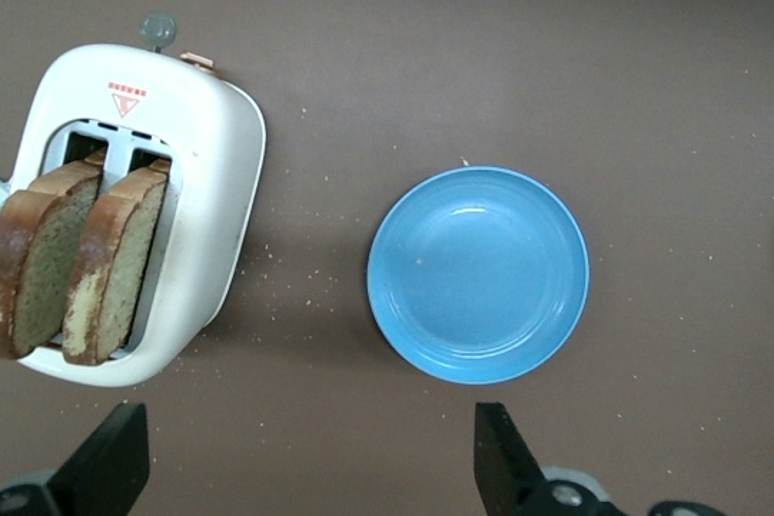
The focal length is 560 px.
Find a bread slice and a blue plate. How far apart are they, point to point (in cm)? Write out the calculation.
Bread slice: pixel (106, 280), depth ~ 27.7 cm
Blue plate: pixel (478, 256), depth ~ 50.9 cm
Gap in the image plane ~ 24.1 cm
Depth gap = 50.9 - 27.7 = 23.2 cm
Distance = sqrt(gap in the image plane**2 + depth gap**2) = sqrt(24.1**2 + 23.2**2) = 33.5 cm
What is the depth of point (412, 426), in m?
0.529
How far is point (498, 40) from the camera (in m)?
0.501
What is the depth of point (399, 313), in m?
0.509
